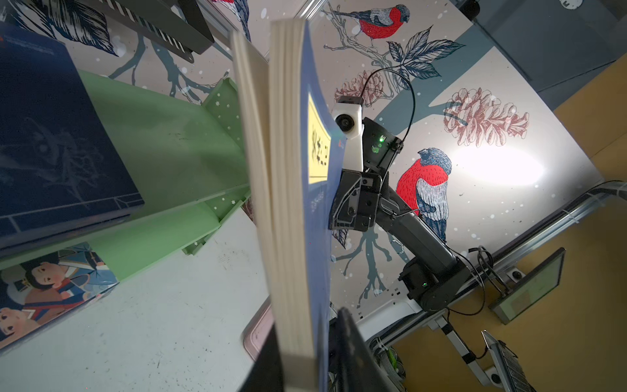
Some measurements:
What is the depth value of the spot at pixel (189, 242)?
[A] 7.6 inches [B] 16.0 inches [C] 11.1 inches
B

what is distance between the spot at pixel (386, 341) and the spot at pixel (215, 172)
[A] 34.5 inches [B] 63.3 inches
A

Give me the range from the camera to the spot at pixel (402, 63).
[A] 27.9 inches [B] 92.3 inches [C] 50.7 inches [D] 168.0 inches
A

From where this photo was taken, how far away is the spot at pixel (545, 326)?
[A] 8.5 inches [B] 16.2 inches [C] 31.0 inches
C

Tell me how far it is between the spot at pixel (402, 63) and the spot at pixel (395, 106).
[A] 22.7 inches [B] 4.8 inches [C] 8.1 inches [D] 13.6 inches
B

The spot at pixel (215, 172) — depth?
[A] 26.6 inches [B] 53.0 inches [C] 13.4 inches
C

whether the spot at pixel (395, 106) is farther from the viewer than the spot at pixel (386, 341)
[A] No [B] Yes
A

